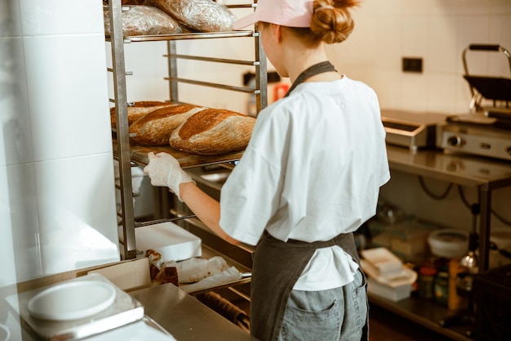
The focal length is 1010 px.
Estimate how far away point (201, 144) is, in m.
3.428
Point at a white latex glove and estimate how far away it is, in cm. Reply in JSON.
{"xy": [166, 172], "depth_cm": 329.9}
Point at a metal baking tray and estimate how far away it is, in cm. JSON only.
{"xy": [176, 154], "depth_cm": 350.5}
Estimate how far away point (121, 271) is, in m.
3.324
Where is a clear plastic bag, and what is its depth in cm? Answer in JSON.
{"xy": [144, 22], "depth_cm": 344.6}
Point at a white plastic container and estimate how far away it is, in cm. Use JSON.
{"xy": [168, 241], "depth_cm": 391.5}
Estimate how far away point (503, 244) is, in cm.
528.2
